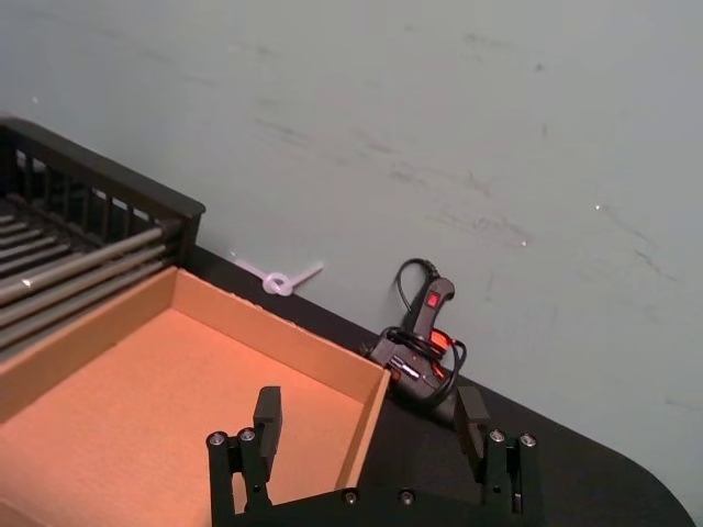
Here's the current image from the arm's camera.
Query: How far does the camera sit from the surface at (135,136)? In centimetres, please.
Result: about 46.7 centimetres
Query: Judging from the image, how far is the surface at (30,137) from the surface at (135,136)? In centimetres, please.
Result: about 10.7 centimetres
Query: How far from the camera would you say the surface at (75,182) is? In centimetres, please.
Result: about 39.4 centimetres
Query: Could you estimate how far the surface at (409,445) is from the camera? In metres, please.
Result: about 0.333 metres
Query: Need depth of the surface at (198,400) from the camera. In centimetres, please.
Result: about 30.1 centimetres
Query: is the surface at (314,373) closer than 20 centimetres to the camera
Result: nope
